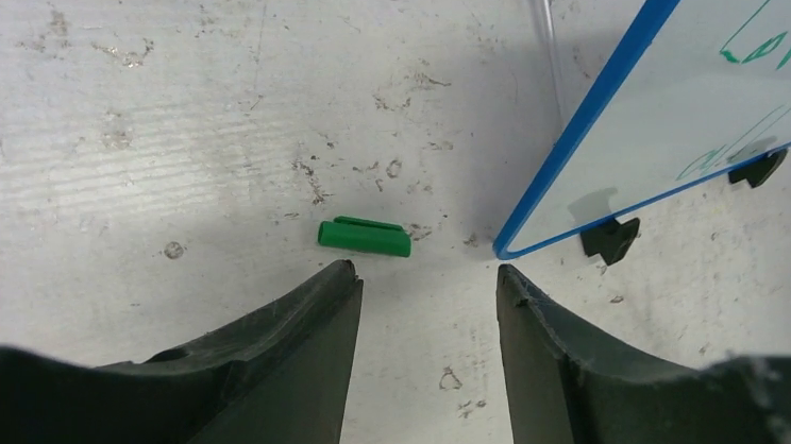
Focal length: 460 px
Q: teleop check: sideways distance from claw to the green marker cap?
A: left 34mm
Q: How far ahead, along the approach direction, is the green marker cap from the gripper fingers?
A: 43mm
